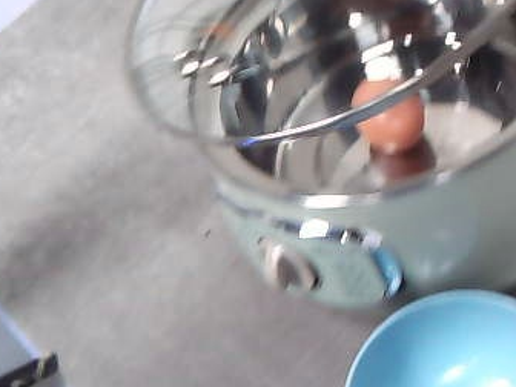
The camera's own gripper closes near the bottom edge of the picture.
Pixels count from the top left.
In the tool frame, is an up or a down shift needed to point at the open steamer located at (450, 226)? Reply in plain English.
It's down.
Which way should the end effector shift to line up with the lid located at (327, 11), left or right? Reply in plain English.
My answer: right.
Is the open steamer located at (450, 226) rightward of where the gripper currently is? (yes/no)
Yes.
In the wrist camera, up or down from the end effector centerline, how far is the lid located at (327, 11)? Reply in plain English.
Looks like 4.7 cm up.
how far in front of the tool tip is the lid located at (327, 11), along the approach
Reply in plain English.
That'd be 37.2 cm.
